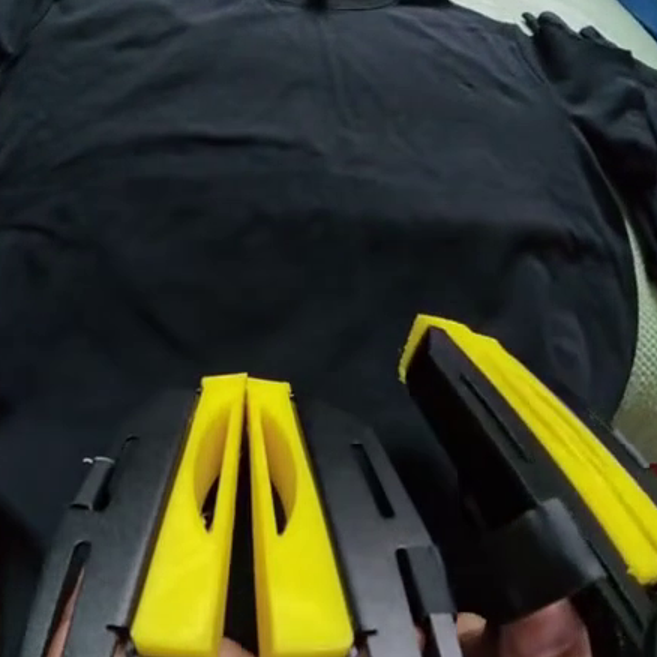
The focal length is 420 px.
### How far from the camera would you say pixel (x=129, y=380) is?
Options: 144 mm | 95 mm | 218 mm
218 mm

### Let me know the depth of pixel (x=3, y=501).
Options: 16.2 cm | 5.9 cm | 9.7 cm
16.2 cm

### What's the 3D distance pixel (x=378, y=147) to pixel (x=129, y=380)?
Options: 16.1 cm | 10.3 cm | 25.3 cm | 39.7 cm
25.3 cm

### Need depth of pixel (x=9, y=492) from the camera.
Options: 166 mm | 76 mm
166 mm

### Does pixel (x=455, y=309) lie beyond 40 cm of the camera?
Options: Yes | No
No

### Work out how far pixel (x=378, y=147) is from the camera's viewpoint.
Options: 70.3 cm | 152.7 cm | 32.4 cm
32.4 cm

